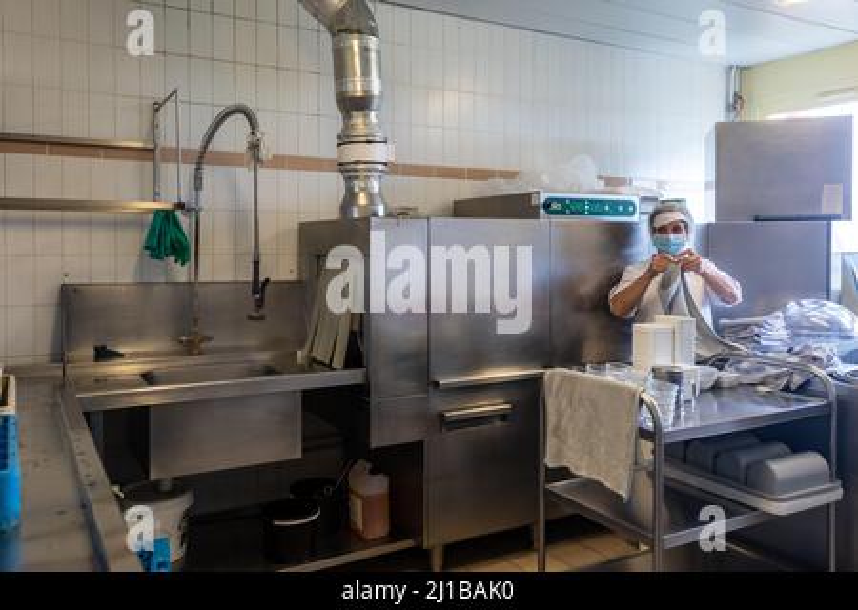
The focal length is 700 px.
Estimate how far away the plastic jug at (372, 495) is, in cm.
265.6
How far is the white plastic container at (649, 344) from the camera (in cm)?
218.4
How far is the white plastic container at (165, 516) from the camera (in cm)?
236.7
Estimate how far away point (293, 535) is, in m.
2.434
